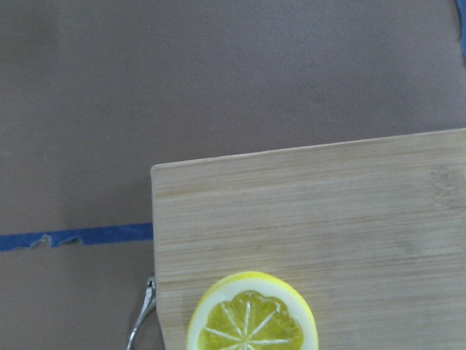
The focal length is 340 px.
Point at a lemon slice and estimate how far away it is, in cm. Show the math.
Position in the image: (251, 310)
Opposite edges: (195, 310), (310, 310)
Size in pixels = 310 - 195 = 115 px
True size ≈ 5.4 cm
Distance = focal length * true size / size in pixels = 340 * 5.4 / 115 = 16.0 cm
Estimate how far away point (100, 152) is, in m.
0.214
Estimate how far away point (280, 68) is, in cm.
21.4
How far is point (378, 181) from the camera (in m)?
0.181
